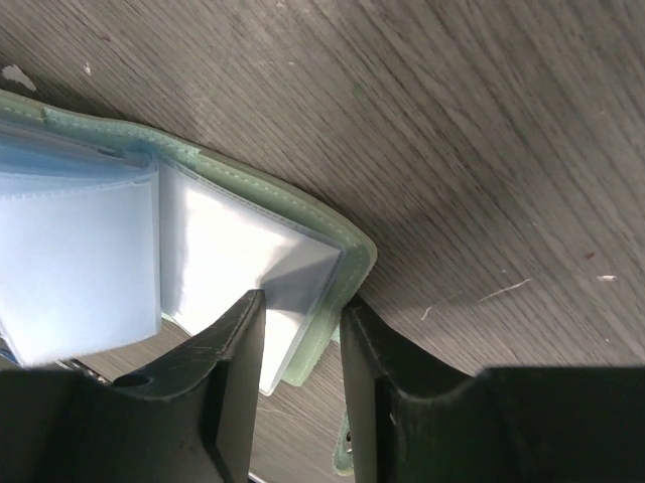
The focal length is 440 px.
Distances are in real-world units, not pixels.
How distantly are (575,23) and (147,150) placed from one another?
107mm

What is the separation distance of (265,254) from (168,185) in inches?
1.43

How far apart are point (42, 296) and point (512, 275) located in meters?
0.14

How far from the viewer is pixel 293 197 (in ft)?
0.40

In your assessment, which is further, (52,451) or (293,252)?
(293,252)

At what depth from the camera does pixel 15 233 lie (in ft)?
0.38

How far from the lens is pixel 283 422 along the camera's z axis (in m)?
0.24

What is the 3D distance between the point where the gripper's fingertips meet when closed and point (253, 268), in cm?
1.9

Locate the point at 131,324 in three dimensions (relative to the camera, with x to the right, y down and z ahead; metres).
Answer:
(-0.075, 0.033, 0.168)

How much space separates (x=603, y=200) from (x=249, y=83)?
8.5 cm

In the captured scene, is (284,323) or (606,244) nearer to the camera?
(606,244)

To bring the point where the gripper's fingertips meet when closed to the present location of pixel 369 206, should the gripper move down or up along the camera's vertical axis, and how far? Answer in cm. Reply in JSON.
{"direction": "up", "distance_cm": 2.9}

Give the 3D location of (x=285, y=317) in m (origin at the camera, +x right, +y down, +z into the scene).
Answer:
(-0.013, 0.028, 0.158)

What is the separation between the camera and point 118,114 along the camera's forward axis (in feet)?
0.40

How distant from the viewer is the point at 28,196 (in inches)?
4.32

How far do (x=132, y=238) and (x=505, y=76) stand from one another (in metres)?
0.11

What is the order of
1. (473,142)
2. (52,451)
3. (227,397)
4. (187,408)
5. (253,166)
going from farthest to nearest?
(253,166)
(473,142)
(227,397)
(187,408)
(52,451)

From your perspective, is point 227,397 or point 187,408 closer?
point 187,408

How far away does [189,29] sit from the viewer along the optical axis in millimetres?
98

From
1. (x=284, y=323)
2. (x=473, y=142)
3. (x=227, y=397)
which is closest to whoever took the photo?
(x=227, y=397)

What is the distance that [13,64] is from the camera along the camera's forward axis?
11.9cm

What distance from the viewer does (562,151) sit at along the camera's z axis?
9.3cm

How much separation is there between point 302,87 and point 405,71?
0.02 m

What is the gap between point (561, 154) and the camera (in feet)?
0.31

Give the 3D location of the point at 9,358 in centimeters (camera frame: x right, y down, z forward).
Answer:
(-23.0, 8.6, 30.9)

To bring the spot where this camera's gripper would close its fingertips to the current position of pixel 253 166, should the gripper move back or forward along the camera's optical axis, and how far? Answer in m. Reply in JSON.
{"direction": "back", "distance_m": 0.028}

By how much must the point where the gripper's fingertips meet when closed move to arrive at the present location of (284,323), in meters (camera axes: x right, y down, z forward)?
(-0.006, 0.010, 0.012)
